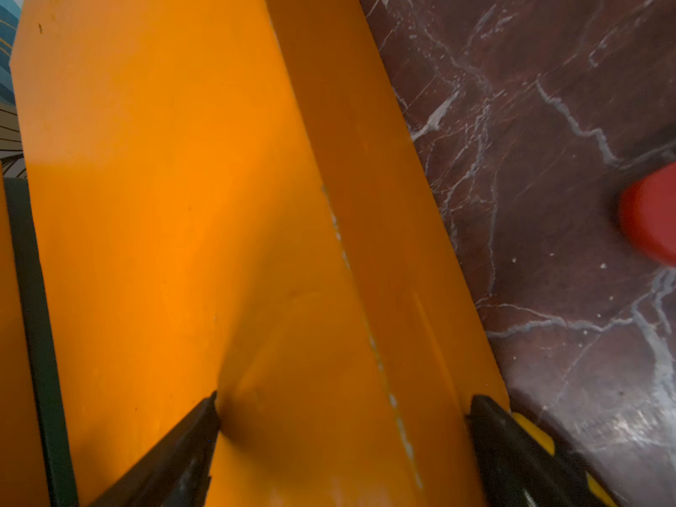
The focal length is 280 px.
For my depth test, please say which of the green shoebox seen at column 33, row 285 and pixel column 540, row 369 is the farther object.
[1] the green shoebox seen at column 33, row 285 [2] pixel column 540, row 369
[1]
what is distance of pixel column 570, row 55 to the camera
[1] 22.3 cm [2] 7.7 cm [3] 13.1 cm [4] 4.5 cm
[3]
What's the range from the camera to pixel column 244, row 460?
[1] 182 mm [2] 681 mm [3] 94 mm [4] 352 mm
[3]
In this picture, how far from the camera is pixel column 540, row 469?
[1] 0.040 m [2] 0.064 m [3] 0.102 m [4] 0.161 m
[2]
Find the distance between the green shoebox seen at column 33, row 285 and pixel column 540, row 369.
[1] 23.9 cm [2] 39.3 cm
[2]
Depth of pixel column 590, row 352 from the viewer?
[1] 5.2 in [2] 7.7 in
[1]
